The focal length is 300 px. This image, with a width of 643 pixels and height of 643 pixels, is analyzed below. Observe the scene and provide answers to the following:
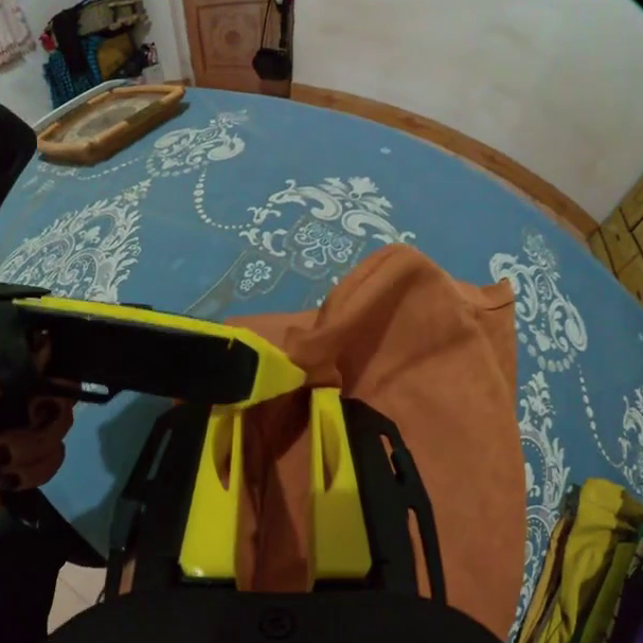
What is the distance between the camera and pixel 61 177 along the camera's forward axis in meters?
0.622

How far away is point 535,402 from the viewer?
431 mm

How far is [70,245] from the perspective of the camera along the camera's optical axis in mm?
475

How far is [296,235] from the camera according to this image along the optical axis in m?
0.530

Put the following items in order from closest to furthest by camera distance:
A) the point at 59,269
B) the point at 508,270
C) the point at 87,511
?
the point at 87,511
the point at 59,269
the point at 508,270

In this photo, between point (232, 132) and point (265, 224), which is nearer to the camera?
point (265, 224)

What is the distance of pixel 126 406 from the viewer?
13.05 inches

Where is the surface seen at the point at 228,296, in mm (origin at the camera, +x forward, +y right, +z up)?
(445, -140, 42)

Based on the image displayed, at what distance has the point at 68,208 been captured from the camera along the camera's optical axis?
1.780ft

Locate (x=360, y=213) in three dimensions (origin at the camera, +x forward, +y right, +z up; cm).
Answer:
(58.7, 8.0, 21.4)

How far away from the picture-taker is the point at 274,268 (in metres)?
0.485

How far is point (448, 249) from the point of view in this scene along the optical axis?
575mm

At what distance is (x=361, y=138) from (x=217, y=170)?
40.4 cm

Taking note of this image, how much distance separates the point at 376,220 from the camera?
58.1 centimetres

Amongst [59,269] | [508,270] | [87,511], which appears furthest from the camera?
[508,270]

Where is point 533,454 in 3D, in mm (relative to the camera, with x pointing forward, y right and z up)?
(382, 346, -184)

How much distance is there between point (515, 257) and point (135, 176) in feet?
2.914

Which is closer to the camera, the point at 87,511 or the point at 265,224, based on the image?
the point at 87,511

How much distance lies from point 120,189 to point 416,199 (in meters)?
0.667

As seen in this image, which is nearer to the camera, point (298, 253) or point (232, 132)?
point (298, 253)

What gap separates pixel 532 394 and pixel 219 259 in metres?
0.570

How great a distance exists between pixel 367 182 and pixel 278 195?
0.204m

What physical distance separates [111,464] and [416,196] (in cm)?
76.2
